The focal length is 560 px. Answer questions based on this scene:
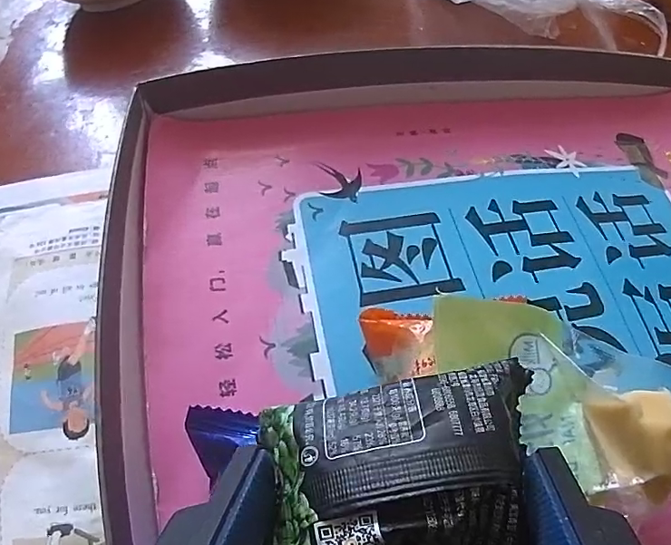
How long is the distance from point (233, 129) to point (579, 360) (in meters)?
0.167

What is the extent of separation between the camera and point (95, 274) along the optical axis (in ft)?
0.685

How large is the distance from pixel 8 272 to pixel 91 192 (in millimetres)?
52

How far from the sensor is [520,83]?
25.1 centimetres

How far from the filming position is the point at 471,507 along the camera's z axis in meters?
0.099

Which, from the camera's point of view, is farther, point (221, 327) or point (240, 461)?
point (221, 327)

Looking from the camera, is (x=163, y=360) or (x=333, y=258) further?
(x=333, y=258)

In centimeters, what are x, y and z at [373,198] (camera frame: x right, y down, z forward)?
(1.4, -2.9, 21.8)

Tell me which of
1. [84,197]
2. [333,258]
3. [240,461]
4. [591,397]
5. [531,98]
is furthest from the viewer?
[531,98]

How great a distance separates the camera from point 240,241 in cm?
20.3

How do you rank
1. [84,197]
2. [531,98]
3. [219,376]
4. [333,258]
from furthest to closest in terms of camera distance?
[531,98] > [84,197] > [333,258] > [219,376]

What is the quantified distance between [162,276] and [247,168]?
2.34 inches

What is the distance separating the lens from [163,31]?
1.059 feet

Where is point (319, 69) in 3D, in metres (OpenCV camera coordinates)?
(-0.008, -0.088, 0.232)

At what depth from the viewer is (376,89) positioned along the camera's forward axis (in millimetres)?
243

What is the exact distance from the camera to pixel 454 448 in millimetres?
104

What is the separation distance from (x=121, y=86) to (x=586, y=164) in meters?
0.245

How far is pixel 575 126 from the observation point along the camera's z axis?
0.248m

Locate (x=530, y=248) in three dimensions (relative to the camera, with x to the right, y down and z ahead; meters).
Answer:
(0.074, -0.010, 0.204)

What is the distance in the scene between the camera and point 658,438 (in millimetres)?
119

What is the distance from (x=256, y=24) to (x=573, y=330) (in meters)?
0.263

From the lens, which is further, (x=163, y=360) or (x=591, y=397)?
(x=163, y=360)

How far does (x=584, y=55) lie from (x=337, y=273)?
16.9 centimetres
